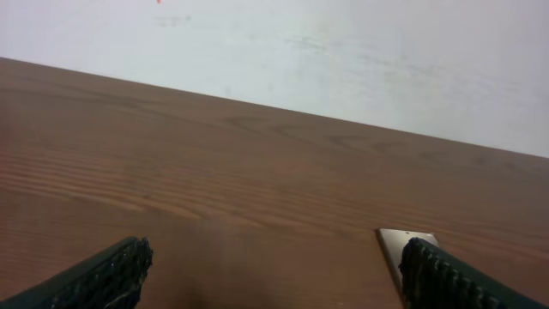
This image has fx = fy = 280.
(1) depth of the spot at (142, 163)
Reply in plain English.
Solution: The depth of the spot at (142, 163) is 0.371 meters.
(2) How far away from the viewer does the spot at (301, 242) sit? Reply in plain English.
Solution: The spot at (301, 242) has a depth from the camera of 0.315 meters.
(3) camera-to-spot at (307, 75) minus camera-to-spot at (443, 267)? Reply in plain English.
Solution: The additional distance from the camera to the spot at (307, 75), beyond the spot at (443, 267), is 0.509 meters.
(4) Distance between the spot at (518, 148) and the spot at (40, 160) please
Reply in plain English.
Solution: The Euclidean distance from the spot at (518, 148) to the spot at (40, 160) measures 0.973 meters.
